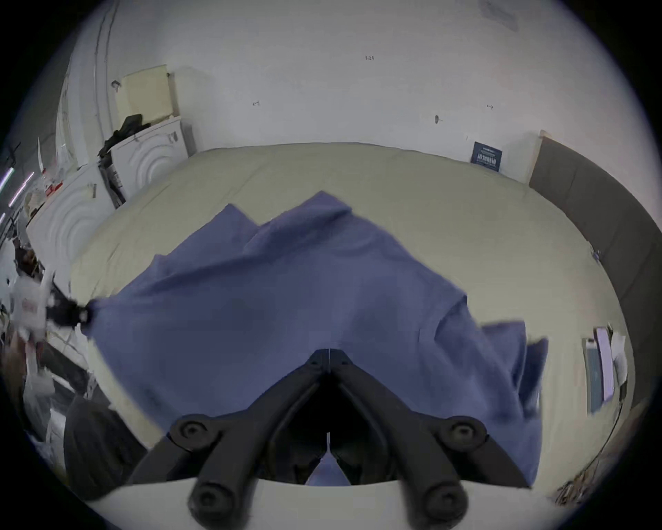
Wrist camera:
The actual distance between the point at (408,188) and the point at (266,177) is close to 38.4 centimetres.
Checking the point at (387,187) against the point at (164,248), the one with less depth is the point at (164,248).
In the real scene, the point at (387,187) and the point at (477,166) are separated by 69.1 centimetres, point to point.
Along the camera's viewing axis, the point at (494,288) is 22.3 centimetres out.
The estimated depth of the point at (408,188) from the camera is 43.3 centimetres.
